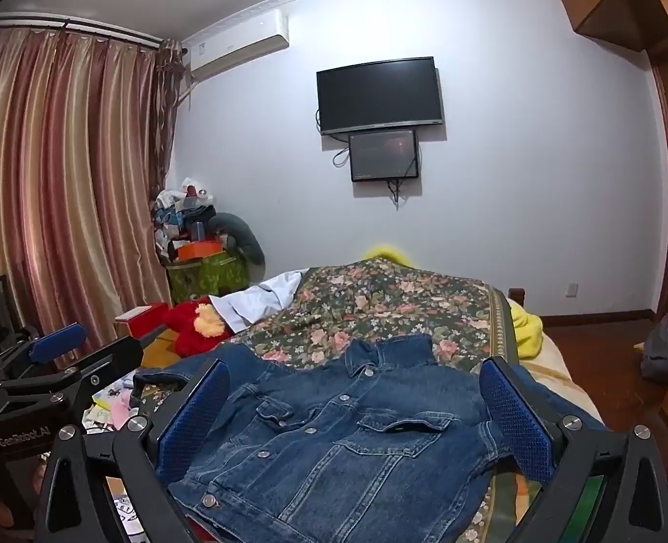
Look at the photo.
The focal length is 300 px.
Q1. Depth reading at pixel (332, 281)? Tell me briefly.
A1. Close to 43.4 in.

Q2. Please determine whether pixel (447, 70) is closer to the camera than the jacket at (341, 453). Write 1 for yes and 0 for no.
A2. 0

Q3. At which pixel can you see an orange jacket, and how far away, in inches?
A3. I can't see the orange jacket here.

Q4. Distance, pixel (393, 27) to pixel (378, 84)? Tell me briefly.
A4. Around 19.0 in.

